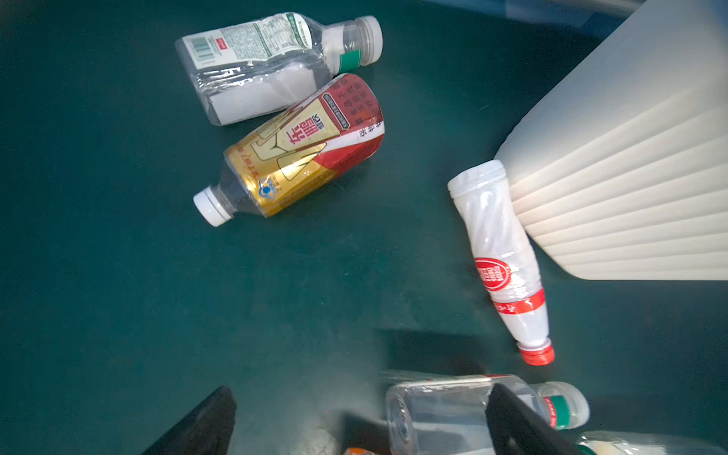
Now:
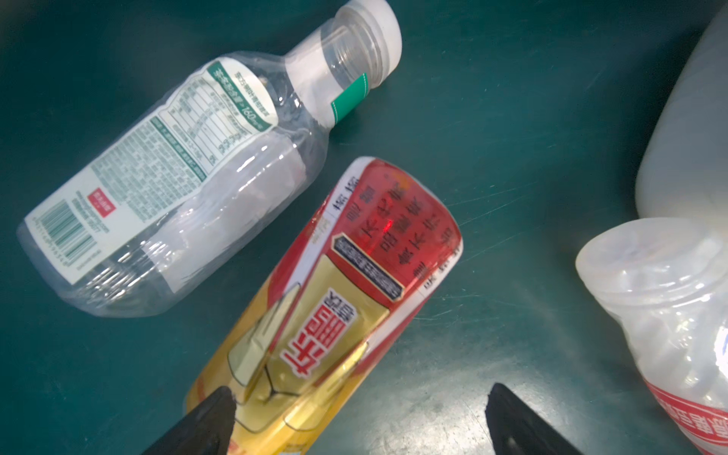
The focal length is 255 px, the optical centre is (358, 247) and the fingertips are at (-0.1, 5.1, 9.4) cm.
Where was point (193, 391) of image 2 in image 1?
[233, 146]
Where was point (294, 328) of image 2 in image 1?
[294, 123]
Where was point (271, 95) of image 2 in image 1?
[312, 38]
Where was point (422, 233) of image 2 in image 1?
[364, 106]
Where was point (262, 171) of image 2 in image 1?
[298, 64]
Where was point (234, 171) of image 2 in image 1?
[285, 58]
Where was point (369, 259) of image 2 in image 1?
[337, 107]
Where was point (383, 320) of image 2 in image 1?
[336, 135]
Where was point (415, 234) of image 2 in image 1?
[361, 105]
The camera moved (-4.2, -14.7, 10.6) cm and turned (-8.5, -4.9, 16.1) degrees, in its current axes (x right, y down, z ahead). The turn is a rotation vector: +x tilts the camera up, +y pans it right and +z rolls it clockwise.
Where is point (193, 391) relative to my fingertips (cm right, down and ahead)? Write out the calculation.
Match in image 1: (233, 146)
Lens distortion: small, but non-square pixels can throw off triangulation
Estimated depth ≈ 11.8 cm
Right of the camera ≈ -7.7 cm
Down from the camera ≈ 6.2 cm
Offset = (right, down, depth) - fingertips = (-7.7, 6.2, 11.8) - (-0.1, 5.1, 9.4) = (-7.6, 1.1, 2.4) cm
Between the fingers? no
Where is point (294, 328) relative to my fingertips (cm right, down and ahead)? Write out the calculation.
Match in image 1: (294, 123)
Lens distortion: small, but non-square pixels can throw off triangulation
Estimated depth ≈ 10.6 cm
Right of the camera ≈ -2.7 cm
Down from the camera ≈ 3.1 cm
Offset = (right, down, depth) - fingertips = (-2.7, 3.1, 10.6) - (-0.1, 5.1, 9.4) = (-2.6, -2.0, 1.2) cm
Between the fingers? no
